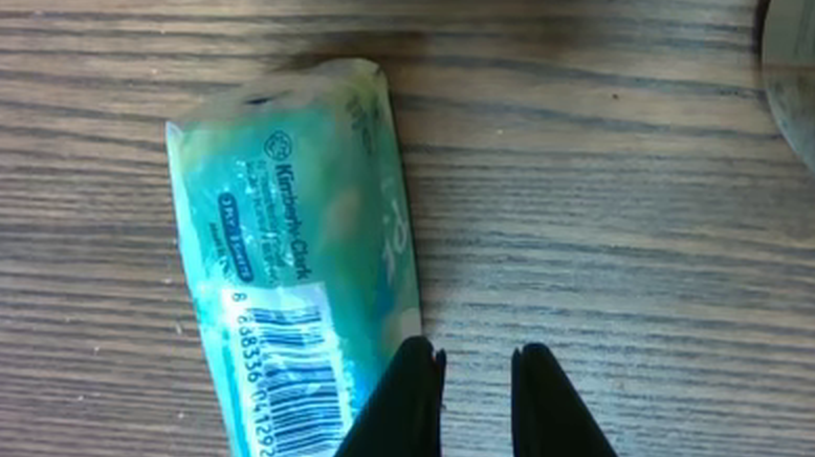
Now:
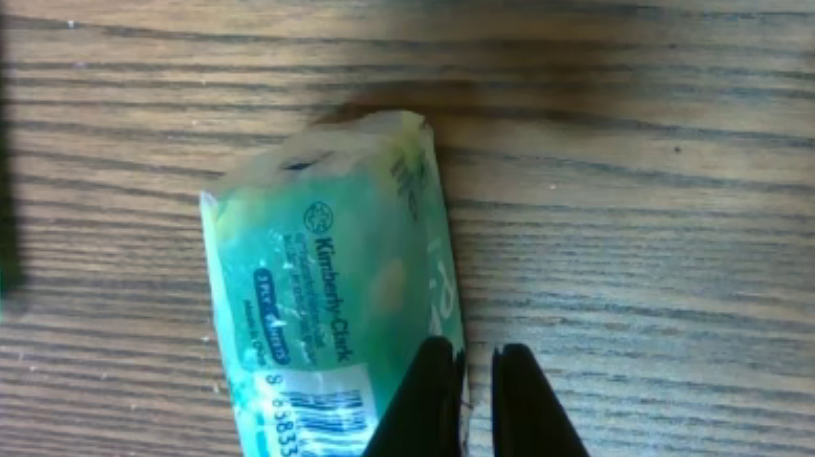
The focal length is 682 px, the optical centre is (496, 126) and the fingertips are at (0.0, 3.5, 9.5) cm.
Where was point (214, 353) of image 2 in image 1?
[178, 294]
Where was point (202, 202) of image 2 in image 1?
[167, 134]
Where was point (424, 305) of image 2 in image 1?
[378, 235]
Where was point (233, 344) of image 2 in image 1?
[200, 265]
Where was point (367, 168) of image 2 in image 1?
[324, 103]
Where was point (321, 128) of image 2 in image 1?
[279, 74]
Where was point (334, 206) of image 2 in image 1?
[293, 135]
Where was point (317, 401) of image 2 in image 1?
[279, 317]
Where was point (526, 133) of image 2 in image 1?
[475, 80]
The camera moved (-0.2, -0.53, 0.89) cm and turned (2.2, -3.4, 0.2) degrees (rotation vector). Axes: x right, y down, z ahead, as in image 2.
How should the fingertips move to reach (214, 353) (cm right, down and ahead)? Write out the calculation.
Same point in image 1: (178, 294)
Lens distortion: small
With the camera's turn undone = (178, 294) rotated by (-2.2, 3.4, -0.2) degrees = (224, 318)
Disparity in y = 318 - 353 = -35 px
Pixels from centre = 318 - 126 = 192 px
Depth = (focal length · move down - pixels from centre · move ahead) / disparity = (682 · (-0.53) - 192 · 0.89) / (-35) = (-361.46 - 170.88) / (-35) = -532.34 / (-35) = 15.2 cm
Right of the camera = (x - centre x) · depth / focal length = (214 - 496) · 15.2 / 682 = -6.3 cm
Down from the camera = (y - centre y) · depth / focal length = (353 - 126) · 15.2 / 682 = 5.1 cm
Offset = (right, down, depth) - fingertips = (-6.3, 5.1, 15.2) - (0.0, 3.5, 9.5) = (-6.3, 1.6, 5.7) cm
Would the fingertips close on that exact spot? no
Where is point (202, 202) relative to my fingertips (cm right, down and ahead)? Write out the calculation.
Same point in image 1: (167, 134)
Lens distortion: small
With the camera's turn undone = (167, 134) rotated by (-2.2, 3.4, -0.2) degrees = (215, 161)
Disparity in y = 161 - 202 = -41 px
Pixels from centre = 161 - 126 = 35 px
Depth = (focal length · move down - pixels from centre · move ahead) / disparity = (682 · (-0.53) - 35 · 0.89) / (-41) = (-361.46 - 31.15) / (-41) = -392.61 / (-41) = 9.6 cm
Right of the camera = (x - centre x) · depth / focal length = (202 - 496) · 9.6 / 682 = -4.1 cm
Down from the camera = (y - centre y) · depth / focal length = (202 - 126) · 9.6 / 682 = 1.1 cm
Offset = (right, down, depth) - fingertips = (-4.1, 1.1, 9.6) - (0.0, 3.5, 9.5) = (-4.1, -2.4, 0.1) cm
Would the fingertips close on that exact spot? no
